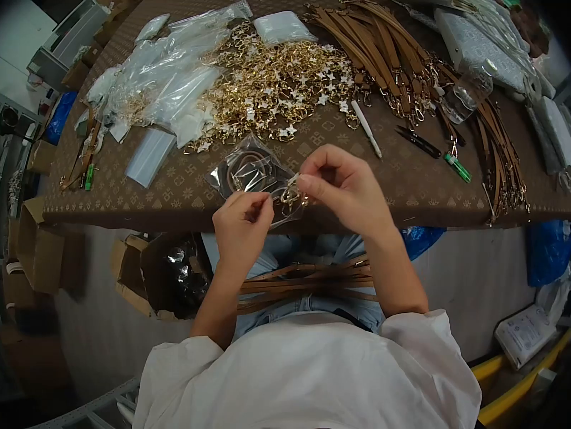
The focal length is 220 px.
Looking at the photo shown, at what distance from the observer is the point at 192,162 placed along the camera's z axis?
15.07 inches

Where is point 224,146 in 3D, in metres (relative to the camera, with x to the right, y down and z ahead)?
(-0.111, -0.125, 0.381)

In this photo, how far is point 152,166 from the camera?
15.26 inches

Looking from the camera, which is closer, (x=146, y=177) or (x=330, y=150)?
(x=330, y=150)

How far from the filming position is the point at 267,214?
11.44 inches

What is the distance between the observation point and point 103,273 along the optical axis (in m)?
1.03

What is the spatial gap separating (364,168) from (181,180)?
324 millimetres

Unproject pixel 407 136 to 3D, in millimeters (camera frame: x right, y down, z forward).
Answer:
(230, -143, 345)

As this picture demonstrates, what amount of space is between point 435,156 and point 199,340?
1.679ft

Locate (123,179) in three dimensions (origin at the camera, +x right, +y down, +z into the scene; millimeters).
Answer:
(-367, -81, 393)

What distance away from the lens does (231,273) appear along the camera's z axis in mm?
285

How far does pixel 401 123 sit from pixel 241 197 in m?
0.33

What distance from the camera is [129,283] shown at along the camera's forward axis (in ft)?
2.89

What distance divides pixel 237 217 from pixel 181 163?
0.21 metres

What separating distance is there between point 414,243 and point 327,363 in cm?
87.3

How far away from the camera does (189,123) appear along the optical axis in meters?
0.37

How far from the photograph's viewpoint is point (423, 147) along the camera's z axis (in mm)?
337

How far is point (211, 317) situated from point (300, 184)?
250 millimetres

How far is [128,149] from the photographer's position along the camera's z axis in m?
0.41
